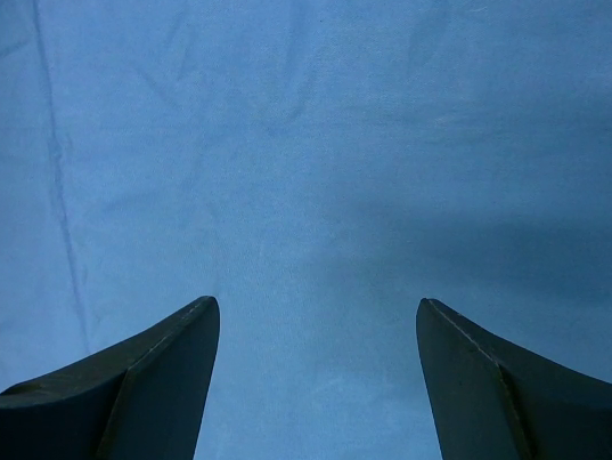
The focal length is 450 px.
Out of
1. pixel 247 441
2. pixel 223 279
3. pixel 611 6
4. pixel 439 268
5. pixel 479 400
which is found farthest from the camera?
pixel 247 441

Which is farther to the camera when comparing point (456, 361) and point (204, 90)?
point (204, 90)

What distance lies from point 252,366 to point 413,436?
0.092 metres

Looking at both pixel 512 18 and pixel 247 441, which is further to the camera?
pixel 247 441

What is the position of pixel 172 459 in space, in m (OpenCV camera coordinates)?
(-0.032, 0.054, 0.105)

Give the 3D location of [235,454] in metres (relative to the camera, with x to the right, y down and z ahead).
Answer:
(-0.042, 0.135, 0.265)

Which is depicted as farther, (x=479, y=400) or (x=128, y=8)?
(x=128, y=8)

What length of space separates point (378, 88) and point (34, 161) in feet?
0.674

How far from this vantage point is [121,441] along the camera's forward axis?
0.261 ft

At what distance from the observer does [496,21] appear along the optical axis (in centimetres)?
17.1

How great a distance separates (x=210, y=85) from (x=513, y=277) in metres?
0.164

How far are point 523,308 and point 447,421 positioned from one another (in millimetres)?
99

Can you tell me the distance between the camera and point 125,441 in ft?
0.266

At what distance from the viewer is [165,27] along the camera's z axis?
21.9 cm

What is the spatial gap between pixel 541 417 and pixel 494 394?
0.71 inches

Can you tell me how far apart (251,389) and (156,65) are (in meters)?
0.178

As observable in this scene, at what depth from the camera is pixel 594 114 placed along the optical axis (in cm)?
16.6

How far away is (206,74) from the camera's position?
0.713ft

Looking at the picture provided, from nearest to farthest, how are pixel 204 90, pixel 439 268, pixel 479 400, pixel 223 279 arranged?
pixel 479 400 < pixel 439 268 < pixel 204 90 < pixel 223 279

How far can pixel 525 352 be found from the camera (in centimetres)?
9.2

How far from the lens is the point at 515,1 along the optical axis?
0.167 metres

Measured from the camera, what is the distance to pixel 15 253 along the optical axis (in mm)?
290

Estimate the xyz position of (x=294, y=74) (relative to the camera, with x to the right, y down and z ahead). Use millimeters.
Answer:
(-5, -69, 202)
